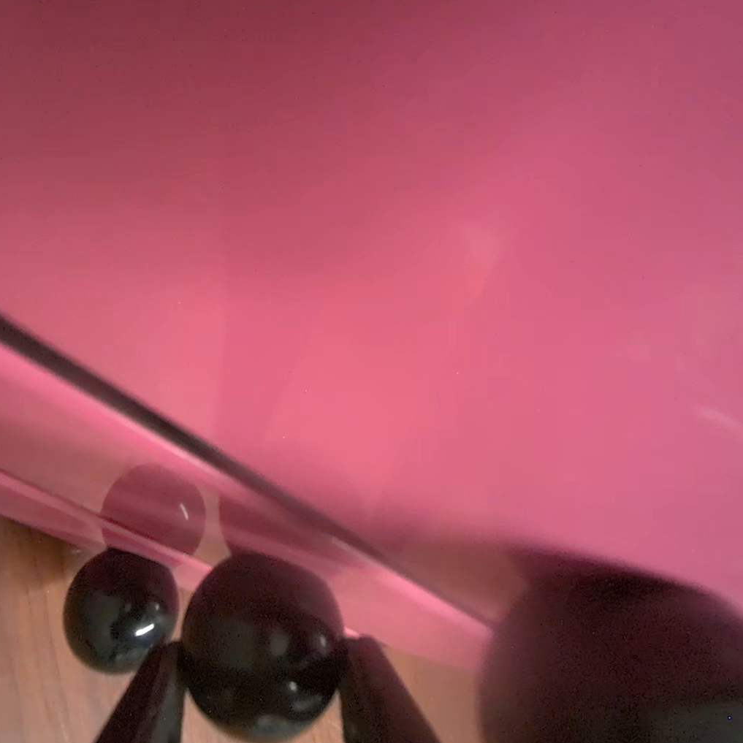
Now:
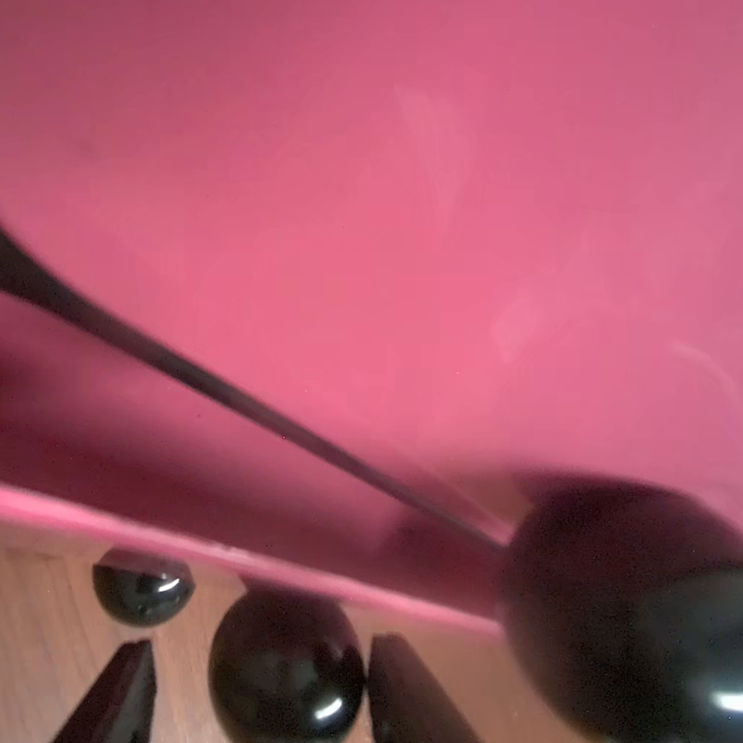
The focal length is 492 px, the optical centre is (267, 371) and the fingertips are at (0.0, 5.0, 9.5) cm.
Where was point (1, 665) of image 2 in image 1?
out of view
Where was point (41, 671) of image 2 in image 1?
[5, 702]
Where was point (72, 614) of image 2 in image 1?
[45, 644]
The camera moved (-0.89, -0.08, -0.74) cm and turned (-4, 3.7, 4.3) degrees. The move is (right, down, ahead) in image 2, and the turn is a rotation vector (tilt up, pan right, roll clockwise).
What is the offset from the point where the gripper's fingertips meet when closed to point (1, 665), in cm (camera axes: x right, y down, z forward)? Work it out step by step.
Same point in image 1: out of view, so can't triangulate
Depth ~ 14.1 cm
Right of the camera ~ -7.6 cm
Down from the camera ~ 7.9 cm
Offset = (right, down, depth) - fingertips = (-7.6, 7.9, 14.1) - (0.0, 5.0, 9.5) = (-7.6, 2.9, 4.6) cm
Is that point where the fingertips would close? no
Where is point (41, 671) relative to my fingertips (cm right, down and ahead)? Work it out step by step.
Same point in image 1: (5, 702)
Lens distortion: small
With the camera's turn undone = (5, 702) rotated by (4, -3.7, -4.3) degrees = (0, 684)
Shift in x = 0 - 41 = -41 px
Pixels from centre = 0 - 267 = -267 px
Depth = (focal length * move right - pixels from centre * move ahead) / shift = (492 * (-0.89) - (-267) * (-0.74)) / (-41) = (-437.88 - 197.58) / (-41) = -635.46 / (-41) = 15.5 cm
Right of the camera ~ -7.1 cm
Down from the camera ~ 8.8 cm
Offset = (right, down, depth) - fingertips = (-7.1, 8.8, 15.5) - (0.0, 5.0, 9.5) = (-7.1, 3.8, 6.0) cm
Is that point where the fingertips would close? no
